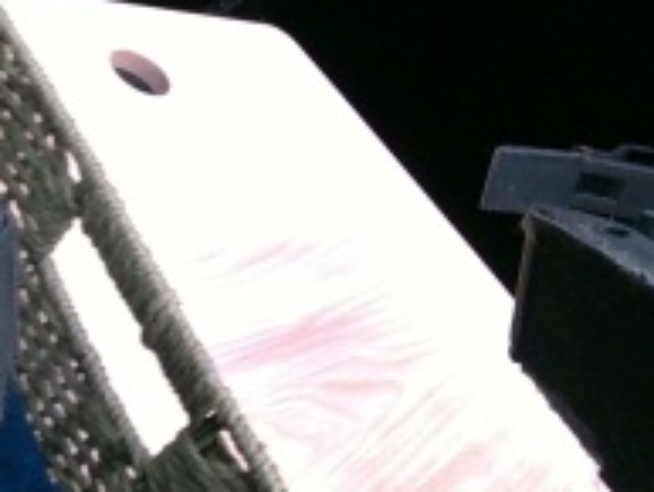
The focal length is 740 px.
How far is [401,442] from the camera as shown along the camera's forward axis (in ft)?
1.44

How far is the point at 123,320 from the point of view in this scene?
0.36 metres

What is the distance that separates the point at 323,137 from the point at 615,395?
1.822 feet

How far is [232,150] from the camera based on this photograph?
0.53 m

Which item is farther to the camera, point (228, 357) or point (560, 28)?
point (560, 28)

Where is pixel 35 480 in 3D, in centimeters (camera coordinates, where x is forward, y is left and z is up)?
(21.9, 9.0, -7.2)

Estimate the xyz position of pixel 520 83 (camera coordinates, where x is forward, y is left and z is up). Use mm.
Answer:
(1488, -366, 317)

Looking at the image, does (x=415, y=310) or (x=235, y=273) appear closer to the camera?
(x=235, y=273)

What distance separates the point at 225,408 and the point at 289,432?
19.0cm

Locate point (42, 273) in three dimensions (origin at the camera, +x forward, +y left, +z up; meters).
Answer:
(0.254, 0.103, -0.010)

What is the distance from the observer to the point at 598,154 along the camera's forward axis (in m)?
0.31

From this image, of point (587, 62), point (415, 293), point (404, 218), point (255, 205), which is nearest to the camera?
point (255, 205)

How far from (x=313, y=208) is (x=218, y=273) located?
0.14 meters

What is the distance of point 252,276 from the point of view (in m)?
0.45

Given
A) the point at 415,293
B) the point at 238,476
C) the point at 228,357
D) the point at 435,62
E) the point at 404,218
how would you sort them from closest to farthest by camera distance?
the point at 238,476
the point at 228,357
the point at 415,293
the point at 404,218
the point at 435,62

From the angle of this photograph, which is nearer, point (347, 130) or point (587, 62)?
point (347, 130)

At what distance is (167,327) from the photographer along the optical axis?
21.4 centimetres

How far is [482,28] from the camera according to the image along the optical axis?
151.4 centimetres

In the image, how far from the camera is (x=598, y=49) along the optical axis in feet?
4.63

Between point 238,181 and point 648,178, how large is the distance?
0.28 metres

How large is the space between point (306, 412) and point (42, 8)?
0.33 m

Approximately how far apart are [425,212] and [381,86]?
1.05 metres

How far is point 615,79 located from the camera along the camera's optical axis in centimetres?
140.1
